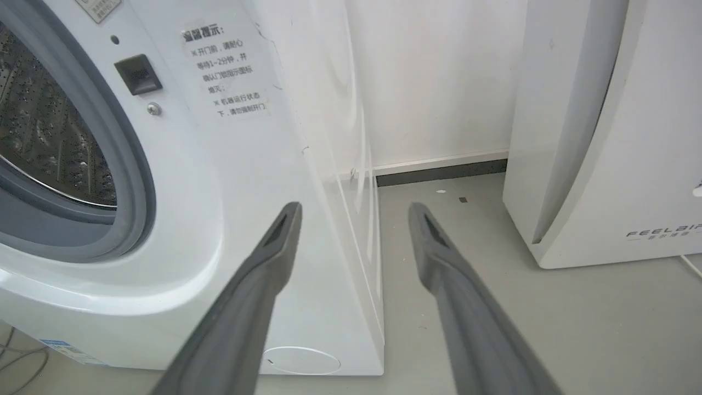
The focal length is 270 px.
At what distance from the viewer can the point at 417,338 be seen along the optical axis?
47.0cm

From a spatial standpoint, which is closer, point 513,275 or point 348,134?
point 348,134

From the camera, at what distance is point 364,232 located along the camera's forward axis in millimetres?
365

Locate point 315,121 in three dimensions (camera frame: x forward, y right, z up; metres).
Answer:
(0.196, -0.026, 0.054)

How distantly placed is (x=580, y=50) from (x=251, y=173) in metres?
0.40

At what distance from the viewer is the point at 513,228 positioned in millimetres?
609

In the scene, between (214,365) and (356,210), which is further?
(356,210)

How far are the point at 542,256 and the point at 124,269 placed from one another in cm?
64.8

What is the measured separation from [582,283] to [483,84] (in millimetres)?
462

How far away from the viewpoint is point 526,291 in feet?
1.62

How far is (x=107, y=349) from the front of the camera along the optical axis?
0.44m

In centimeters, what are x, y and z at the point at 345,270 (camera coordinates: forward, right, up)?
(24.8, -0.5, -6.9)

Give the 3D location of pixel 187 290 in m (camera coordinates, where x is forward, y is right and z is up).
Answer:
(0.303, -0.187, -0.107)

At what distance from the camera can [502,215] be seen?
64.3 centimetres

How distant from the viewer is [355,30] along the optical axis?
579 mm

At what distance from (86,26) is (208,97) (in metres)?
0.09

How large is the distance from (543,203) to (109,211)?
26.56 inches

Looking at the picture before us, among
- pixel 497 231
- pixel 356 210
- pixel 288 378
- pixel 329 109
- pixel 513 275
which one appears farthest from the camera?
pixel 497 231

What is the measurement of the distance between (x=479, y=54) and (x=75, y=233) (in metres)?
0.77

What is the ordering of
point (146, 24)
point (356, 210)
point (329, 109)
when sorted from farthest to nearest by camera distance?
point (356, 210) → point (329, 109) → point (146, 24)

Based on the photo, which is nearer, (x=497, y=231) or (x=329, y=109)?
(x=329, y=109)

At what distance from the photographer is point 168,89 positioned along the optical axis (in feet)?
0.57

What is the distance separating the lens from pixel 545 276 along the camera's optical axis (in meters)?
0.51
